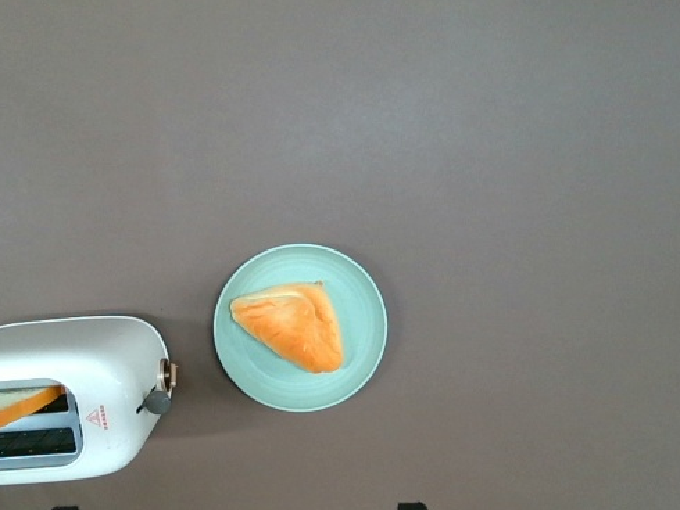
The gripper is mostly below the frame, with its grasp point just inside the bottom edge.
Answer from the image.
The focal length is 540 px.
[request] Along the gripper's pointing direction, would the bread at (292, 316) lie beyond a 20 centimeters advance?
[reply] yes
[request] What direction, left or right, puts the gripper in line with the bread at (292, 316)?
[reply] Hmm, right.
